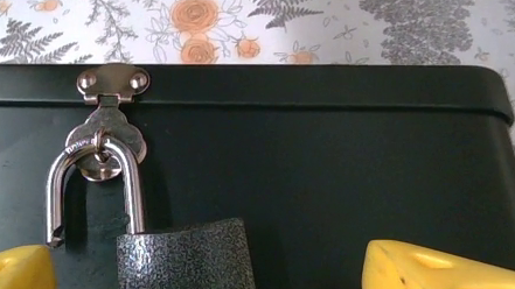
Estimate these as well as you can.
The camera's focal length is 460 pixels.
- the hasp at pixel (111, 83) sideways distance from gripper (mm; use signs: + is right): -29
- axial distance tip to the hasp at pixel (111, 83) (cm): 5.9
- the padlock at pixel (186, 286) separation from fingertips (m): 0.007
